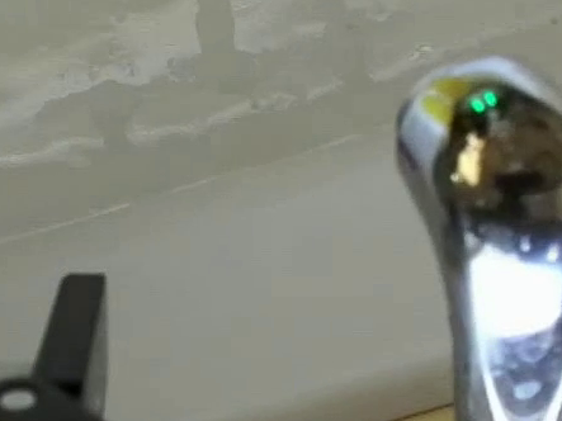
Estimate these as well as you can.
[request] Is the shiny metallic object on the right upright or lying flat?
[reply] The shiny metallic object is upright.
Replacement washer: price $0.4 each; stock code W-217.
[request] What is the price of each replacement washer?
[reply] Each replacement washer is priced at $0.4.
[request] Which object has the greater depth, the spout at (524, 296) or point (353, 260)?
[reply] point (353, 260)
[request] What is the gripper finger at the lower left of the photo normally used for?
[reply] Grasping and holding objects
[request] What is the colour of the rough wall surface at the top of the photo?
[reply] Off-white or light grey
